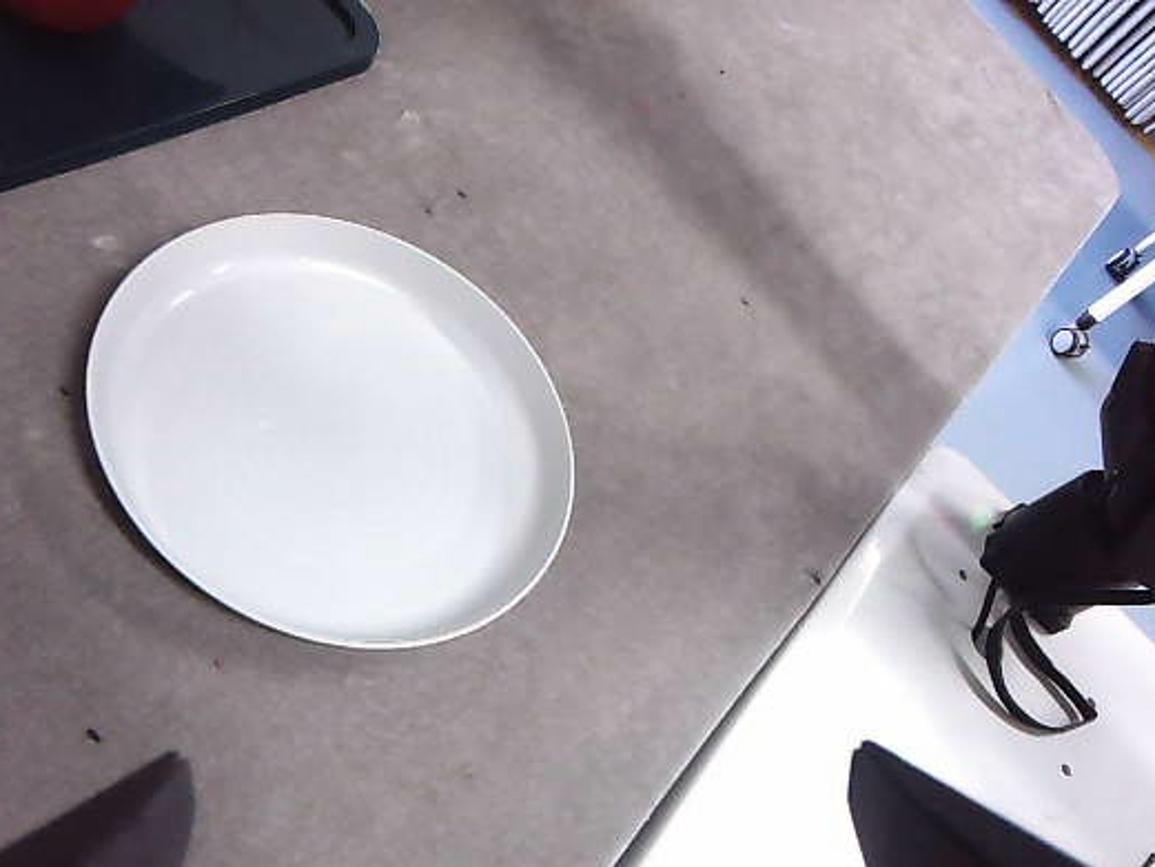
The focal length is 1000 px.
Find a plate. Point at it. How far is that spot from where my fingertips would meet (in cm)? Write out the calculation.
Where the fingertips would meet: pixel (532, 775), depth ≈ 12.3 cm
Plate: pixel (326, 426), depth ≈ 39.3 cm
Ahead = object depth - fingertip depth = 39.3 - 12.3 = 27.0 cm
Right of the fingertips ≈ -7.8 cm
Down from the fingertips ≈ -7.1 cm
Total distance = sqrt(ahead^2 + right^2 + down^2) = sqrt(27.0^2 + (-7.8)^2 + (-7.1)^2) = 29.0 cm
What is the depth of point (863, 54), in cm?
74.2
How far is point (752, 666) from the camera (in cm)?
44.2
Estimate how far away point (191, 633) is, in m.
0.338
